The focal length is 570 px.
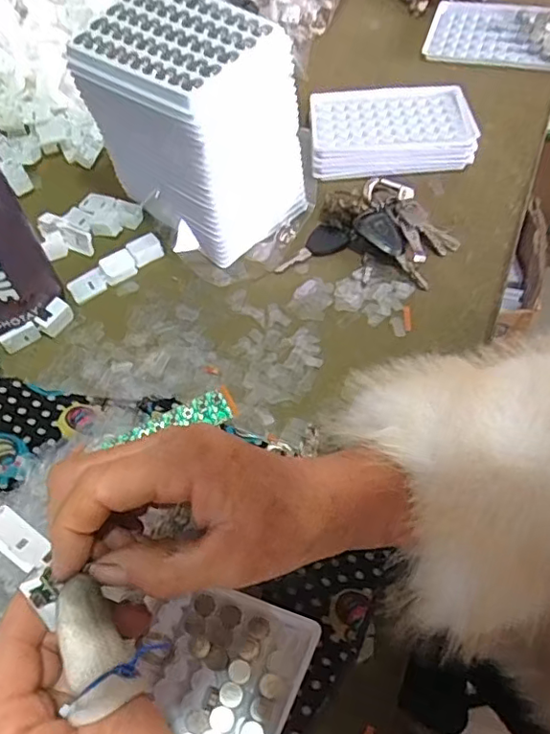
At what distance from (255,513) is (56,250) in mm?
348

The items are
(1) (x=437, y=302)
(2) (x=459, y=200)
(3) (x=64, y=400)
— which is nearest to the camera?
(3) (x=64, y=400)

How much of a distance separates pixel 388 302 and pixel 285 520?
0.238 m

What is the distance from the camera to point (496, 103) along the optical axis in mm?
554

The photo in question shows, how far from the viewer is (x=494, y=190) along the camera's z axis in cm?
48.4

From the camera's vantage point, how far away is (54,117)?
567mm

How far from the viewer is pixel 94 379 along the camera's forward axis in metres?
0.396

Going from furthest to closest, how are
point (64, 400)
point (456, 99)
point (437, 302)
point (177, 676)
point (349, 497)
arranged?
point (456, 99) > point (437, 302) > point (64, 400) > point (177, 676) > point (349, 497)

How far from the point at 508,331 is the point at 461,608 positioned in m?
0.744

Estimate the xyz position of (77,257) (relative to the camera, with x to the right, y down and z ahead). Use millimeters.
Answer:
(-165, -87, 482)

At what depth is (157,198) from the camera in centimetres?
45.7

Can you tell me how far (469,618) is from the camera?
25.9 centimetres

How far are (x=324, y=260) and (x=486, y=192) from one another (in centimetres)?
14.5

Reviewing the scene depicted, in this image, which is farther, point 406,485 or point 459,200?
point 459,200

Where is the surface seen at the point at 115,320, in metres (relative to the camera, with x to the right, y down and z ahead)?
(-0.121, -0.032, 0.432)

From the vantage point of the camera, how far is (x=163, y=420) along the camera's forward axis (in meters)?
0.347

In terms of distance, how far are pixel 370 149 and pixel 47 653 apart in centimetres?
42.7

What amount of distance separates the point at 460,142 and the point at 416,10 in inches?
9.88

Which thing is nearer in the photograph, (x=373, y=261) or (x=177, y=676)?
(x=177, y=676)

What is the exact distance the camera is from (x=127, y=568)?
21.6cm

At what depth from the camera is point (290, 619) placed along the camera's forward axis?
11.12 inches

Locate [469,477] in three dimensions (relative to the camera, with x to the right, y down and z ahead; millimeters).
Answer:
(85, 51, 251)

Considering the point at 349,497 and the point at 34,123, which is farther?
the point at 34,123
